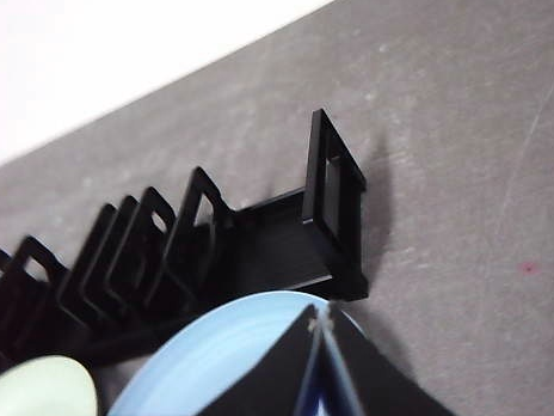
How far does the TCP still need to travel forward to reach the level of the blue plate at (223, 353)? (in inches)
Approx. 8.0 inches
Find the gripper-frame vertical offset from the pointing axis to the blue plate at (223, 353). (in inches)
Down: 6.2 inches
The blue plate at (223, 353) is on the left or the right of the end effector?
Left
